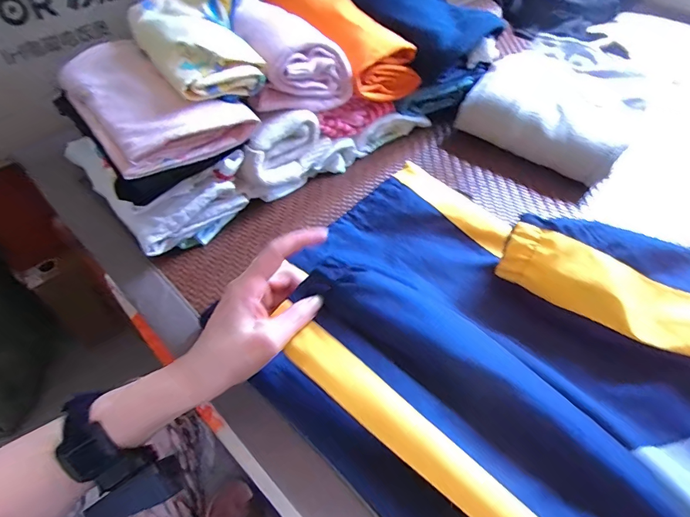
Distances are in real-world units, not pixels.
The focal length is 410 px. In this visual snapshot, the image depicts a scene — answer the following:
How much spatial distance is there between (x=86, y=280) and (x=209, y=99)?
61.7cm

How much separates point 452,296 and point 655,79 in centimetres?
47.9

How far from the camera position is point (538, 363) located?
0.394 m

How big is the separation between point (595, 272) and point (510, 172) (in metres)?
0.252

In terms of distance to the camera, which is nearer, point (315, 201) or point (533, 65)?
point (315, 201)

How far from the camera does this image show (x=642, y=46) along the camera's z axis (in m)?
0.832

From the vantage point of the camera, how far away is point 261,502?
1.112m

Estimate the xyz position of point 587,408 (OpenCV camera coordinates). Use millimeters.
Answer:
(221, 137, 375)

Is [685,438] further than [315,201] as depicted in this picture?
No

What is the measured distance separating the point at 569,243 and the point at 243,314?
1.049ft

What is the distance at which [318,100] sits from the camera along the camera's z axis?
1.620ft

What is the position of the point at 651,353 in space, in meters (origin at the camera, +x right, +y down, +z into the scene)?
(0.296, 0.092, 0.397)

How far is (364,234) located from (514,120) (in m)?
0.272

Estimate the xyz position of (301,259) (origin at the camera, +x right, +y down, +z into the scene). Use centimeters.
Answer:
(-4.6, 0.2, 43.8)

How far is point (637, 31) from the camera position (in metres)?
0.868

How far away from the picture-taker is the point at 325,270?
356 mm

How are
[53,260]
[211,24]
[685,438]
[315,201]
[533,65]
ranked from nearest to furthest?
[685,438] < [211,24] < [315,201] < [533,65] < [53,260]

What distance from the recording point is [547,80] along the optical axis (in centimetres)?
59.6

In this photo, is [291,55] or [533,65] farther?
[533,65]

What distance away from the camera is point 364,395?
0.310m

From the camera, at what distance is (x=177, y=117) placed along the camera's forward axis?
1.296ft

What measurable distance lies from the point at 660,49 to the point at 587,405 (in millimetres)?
836

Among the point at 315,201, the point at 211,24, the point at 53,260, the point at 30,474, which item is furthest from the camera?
the point at 53,260
